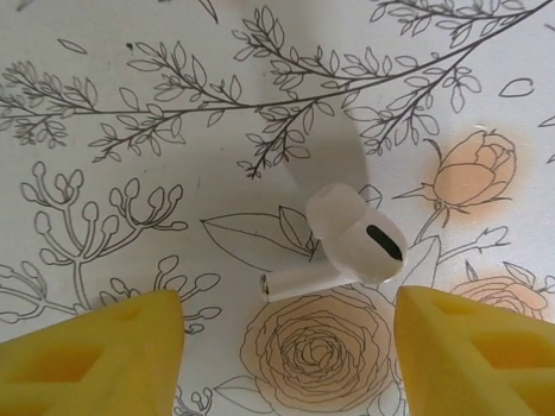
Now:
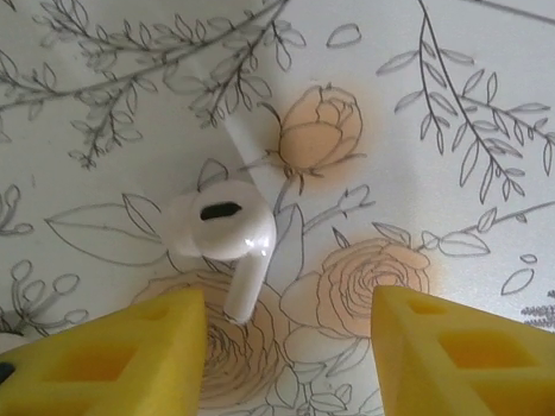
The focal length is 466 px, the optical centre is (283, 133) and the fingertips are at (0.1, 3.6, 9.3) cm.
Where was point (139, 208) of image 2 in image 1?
[292, 221]
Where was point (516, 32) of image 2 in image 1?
out of view
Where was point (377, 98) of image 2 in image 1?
[534, 148]
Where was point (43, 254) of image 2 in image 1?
[192, 252]
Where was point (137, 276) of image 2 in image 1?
[275, 283]
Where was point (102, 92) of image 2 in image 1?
[282, 109]
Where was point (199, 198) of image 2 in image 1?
[349, 219]
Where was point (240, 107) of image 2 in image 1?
[407, 140]
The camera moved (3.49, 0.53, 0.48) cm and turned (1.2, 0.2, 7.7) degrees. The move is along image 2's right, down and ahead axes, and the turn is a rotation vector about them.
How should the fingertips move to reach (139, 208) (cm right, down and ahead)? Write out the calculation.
Match in image 1: (292, 221)
Lens distortion: small
With the camera's turn undone = (292, 221) rotated by (-1.2, -0.2, -7.7) degrees = (303, 229)
Disparity in x = 303 - 139 = 164 px
Pixels from centre = 303 - 283 = 20 px
Depth = (focal length * move right - pixels from centre * move ahead) / disparity = (466 * 3.49 - 20 * 0.48) / 164 = (1626.34 - 9.6) / 164 = 1616.74 / 164 = 9.9 cm
Right of the camera = (x - centre x) * depth / focal length = (139 - 283) * 9.9 / 466 = -3.1 cm
Down from the camera = (y - centre y) * depth / focal length = (208 - 133) * 9.9 / 466 = 1.6 cm
From the fingertips = (right, down, depth) - fingertips = (-3.1, 1.6, 9.9) - (0.1, 3.6, 9.3) = (-3.2, -2.0, 0.6) cm
Would the fingertips close on that exact spot? maybe
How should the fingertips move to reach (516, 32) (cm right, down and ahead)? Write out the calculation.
Match in image 1: out of view, so can't triangulate
Depth by eye ≈ 9.3 cm
Right of the camera = (x - centre x) * depth / focal length = (516 - 283) * 9.3 / 466 = 4.7 cm
Down from the camera = (y - centre y) * depth / focal length = (32 - 133) * 9.3 / 466 = -2.0 cm
From the fingertips = (right, down, depth) - fingertips = (4.7, -2.0, 9.3) - (0.1, 3.6, 9.3) = (4.6, -5.6, 0.0) cm
Would the fingertips close on that exact spot? no
